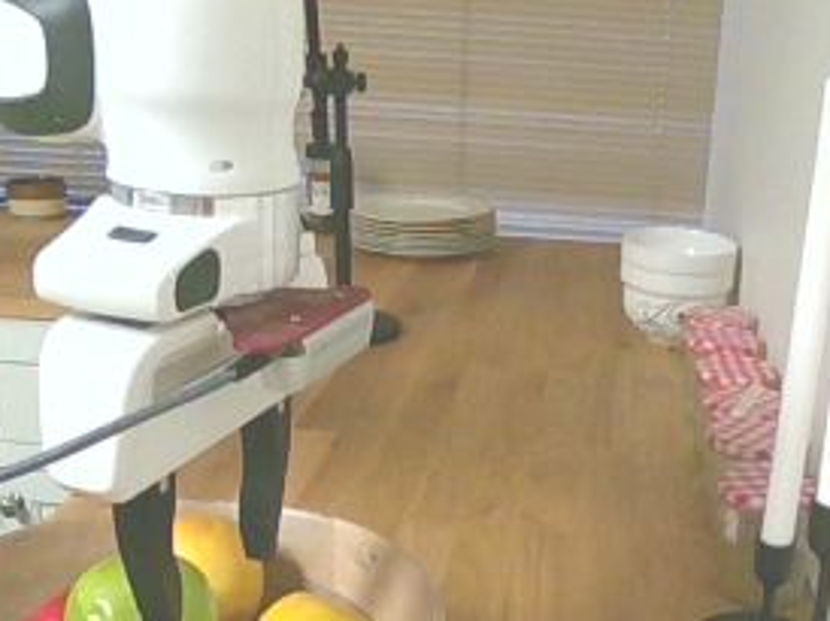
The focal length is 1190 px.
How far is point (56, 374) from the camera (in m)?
0.489
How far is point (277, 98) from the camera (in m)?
0.515
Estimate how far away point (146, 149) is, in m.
0.508
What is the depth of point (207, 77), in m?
0.493
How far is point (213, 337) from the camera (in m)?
0.552
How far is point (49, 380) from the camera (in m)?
0.490
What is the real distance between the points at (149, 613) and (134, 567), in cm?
2.7
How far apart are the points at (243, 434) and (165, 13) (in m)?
0.234
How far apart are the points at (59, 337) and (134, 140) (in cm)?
9.1
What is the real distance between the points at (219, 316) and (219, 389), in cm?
3.8
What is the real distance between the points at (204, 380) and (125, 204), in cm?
8.6
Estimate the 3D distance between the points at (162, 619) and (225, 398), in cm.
11.2
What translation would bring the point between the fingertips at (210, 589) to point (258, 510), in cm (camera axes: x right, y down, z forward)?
2.0, -3.9, 2.5
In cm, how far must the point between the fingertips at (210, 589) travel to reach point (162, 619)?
5.0
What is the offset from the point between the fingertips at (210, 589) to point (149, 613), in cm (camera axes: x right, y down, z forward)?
-1.7, 0.3, -4.7
